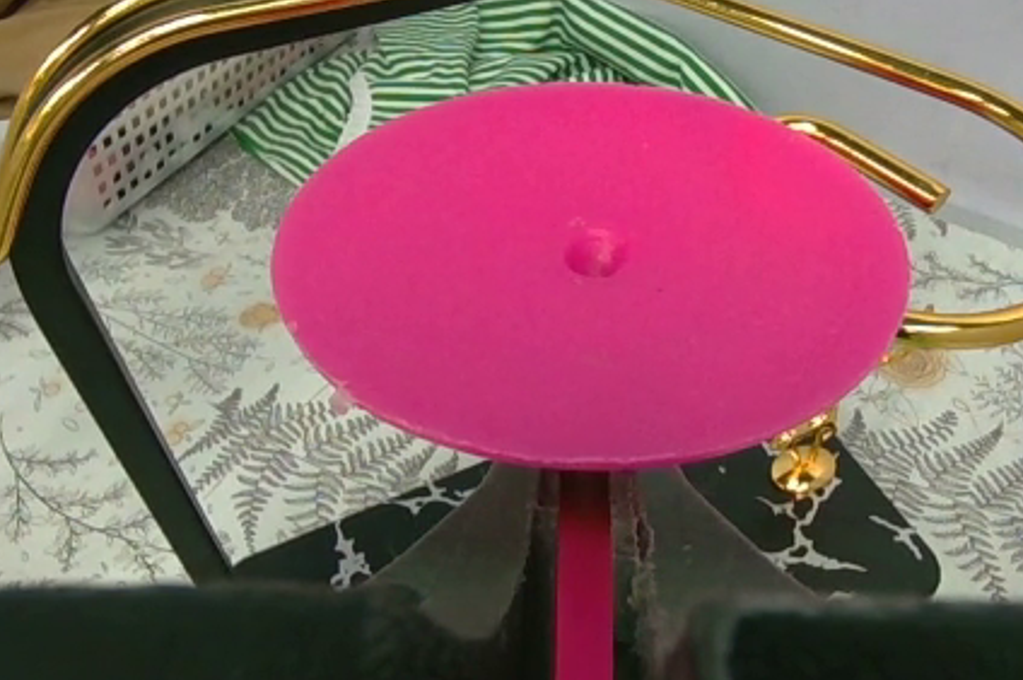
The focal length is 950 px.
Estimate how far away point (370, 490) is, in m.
0.427
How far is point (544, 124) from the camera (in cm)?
13.1
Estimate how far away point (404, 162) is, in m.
0.123
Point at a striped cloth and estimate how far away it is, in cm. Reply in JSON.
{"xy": [536, 34], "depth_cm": 65.7}
